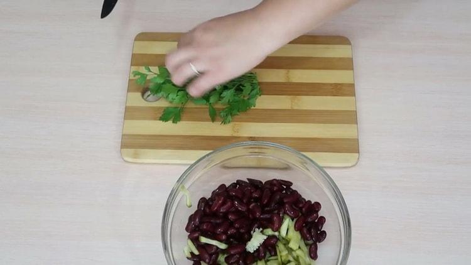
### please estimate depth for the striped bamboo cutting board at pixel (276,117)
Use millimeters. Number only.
1015

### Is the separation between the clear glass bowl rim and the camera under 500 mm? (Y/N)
N.

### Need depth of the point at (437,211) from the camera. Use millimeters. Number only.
956

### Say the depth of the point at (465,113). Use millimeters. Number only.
1019

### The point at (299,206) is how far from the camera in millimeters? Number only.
927

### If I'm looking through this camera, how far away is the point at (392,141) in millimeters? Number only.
1002

